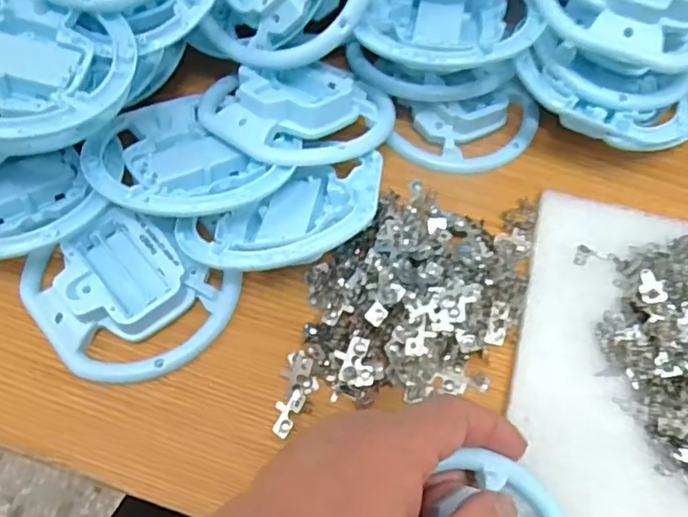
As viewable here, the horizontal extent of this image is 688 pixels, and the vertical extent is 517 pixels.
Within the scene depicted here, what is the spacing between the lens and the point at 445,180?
1.113 ft

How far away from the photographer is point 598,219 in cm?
32.6

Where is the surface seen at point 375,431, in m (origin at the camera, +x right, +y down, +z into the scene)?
(0.011, 0.060, 0.208)

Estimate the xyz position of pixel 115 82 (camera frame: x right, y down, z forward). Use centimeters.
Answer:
(-10.3, -7.9, 27.2)

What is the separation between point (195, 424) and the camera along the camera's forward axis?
273 mm

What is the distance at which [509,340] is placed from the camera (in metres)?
0.298

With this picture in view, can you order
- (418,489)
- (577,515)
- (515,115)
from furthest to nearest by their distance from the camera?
(515,115)
(577,515)
(418,489)

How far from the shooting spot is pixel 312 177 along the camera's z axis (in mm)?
310

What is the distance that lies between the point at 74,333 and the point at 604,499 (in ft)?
0.814

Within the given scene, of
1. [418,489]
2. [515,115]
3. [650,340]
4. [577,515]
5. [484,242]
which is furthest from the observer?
[515,115]

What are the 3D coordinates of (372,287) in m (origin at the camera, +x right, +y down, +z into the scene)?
(0.013, 0.013, 0.281)

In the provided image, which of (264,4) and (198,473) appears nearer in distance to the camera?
(198,473)

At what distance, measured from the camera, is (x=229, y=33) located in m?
0.335

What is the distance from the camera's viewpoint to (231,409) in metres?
0.277

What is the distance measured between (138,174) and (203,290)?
0.065m

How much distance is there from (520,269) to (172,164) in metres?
0.187

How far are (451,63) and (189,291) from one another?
0.562 ft

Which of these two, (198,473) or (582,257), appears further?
(582,257)

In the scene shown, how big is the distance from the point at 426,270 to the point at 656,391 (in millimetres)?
117

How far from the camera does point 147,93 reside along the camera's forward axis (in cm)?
33.5

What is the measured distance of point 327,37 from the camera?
12.31 inches

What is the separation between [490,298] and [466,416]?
0.079m

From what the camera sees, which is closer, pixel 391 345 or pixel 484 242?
pixel 391 345
